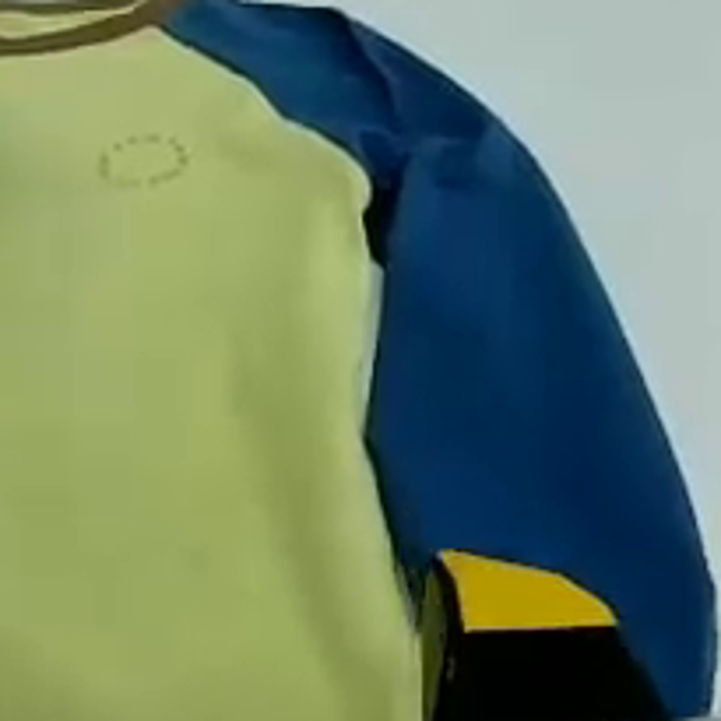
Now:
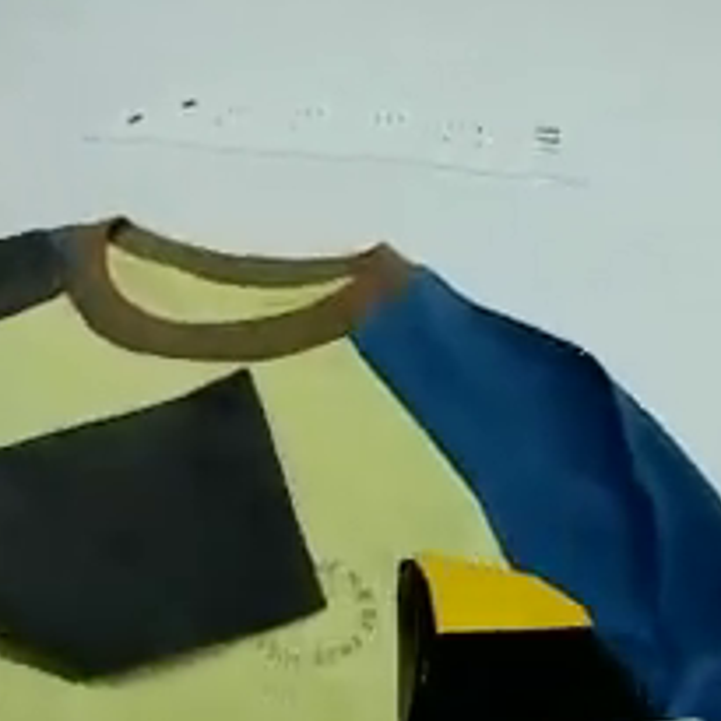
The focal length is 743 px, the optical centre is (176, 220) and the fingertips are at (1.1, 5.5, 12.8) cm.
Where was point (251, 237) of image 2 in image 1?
out of view
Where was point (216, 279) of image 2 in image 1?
[54, 13]
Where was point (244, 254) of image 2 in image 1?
out of view
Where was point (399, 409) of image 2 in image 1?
[195, 55]
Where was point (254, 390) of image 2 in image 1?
[86, 62]
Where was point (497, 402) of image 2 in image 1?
[272, 44]
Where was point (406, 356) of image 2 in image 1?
[198, 30]
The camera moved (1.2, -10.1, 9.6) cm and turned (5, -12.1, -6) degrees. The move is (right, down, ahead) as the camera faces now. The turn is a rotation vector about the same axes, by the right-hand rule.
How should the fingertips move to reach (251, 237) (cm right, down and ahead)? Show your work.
Match in image 1: out of view, so can't triangulate
Depth by eye ~ 32.0 cm
Right of the camera = (x - centre x) * depth / focal length = (251 - 176) * 32.0 / 743 = 3.2 cm
Down from the camera = (y - centre y) * depth / focal length = (237 - 220) * 32.0 / 743 = 0.7 cm
From the fingertips = (right, down, depth) - fingertips = (3.2, 0.7, 32.0) - (1.1, 5.5, 12.8) = (2.1, -4.8, 19.2) cm
If I closed now, would that point be between the fingertips? no
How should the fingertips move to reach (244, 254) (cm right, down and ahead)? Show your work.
Match in image 1: out of view, so can't triangulate
Depth by eye ~ 30.7 cm
Right of the camera = (x - centre x) * depth / focal length = (244 - 176) * 30.7 / 743 = 2.8 cm
Down from the camera = (y - centre y) * depth / focal length = (254 - 220) * 30.7 / 743 = 1.4 cm
From the fingertips = (right, down, depth) - fingertips = (2.8, 1.4, 30.7) - (1.1, 5.5, 12.8) = (1.7, -4.1, 17.9) cm
If I closed now, would that point be between the fingertips? no
